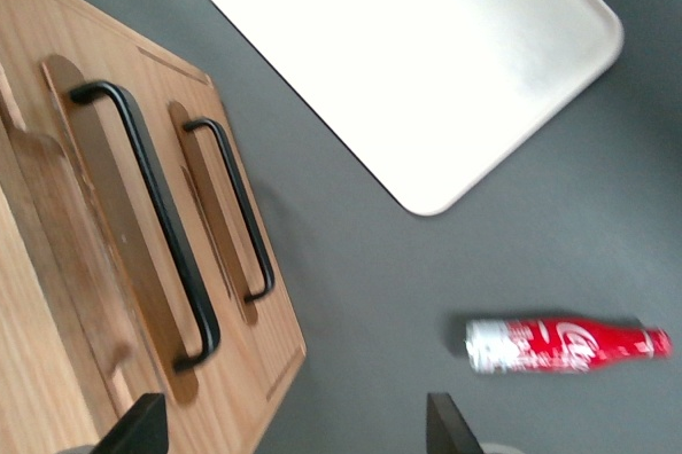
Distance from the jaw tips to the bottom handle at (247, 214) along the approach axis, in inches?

About 10.3 in.

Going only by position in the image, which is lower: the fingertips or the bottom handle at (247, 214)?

The fingertips.

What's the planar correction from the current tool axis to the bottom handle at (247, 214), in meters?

0.058 m to the left / 0.052 m up.

